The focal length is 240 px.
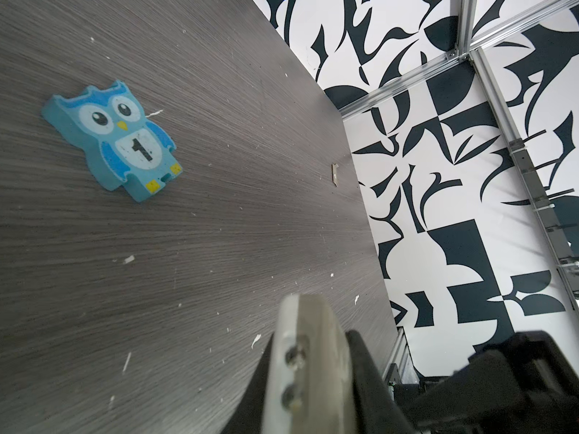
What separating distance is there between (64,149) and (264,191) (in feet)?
0.638

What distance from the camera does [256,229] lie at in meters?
0.291

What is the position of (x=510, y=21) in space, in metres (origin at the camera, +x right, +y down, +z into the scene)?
(0.633, -0.527, 0.615)

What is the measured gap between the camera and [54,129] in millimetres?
159

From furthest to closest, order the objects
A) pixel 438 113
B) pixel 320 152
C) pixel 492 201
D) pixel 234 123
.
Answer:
pixel 438 113 > pixel 492 201 > pixel 320 152 > pixel 234 123

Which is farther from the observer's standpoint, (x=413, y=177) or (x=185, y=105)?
(x=413, y=177)

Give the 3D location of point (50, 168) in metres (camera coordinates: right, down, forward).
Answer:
(-0.135, -0.026, 0.153)

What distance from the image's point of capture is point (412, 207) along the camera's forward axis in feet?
2.486

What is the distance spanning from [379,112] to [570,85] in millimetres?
505

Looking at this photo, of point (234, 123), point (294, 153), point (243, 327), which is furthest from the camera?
point (294, 153)

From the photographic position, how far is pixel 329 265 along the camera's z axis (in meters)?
0.433

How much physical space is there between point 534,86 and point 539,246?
0.420 meters

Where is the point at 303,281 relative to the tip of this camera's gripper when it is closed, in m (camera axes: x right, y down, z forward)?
(0.012, 0.038, 0.251)

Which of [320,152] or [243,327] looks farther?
[320,152]

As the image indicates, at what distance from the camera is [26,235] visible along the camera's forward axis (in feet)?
0.456

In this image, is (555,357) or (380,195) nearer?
(555,357)

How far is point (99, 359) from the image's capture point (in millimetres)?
150

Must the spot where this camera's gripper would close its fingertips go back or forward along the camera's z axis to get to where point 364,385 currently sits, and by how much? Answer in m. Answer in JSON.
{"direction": "back", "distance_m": 0.025}

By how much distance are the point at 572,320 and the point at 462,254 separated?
267mm

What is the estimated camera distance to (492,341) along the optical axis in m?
0.629

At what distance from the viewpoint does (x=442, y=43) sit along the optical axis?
675mm

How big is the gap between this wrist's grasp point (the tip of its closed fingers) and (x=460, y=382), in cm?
7.2

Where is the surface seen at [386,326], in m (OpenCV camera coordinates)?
(0.255, 0.267, 0.623)

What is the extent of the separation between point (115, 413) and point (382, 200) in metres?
0.798

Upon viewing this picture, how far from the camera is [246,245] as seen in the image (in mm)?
271

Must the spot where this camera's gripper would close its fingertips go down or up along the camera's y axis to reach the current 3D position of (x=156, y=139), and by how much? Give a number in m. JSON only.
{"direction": "up", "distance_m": 0.103}

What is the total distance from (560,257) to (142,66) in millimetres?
887
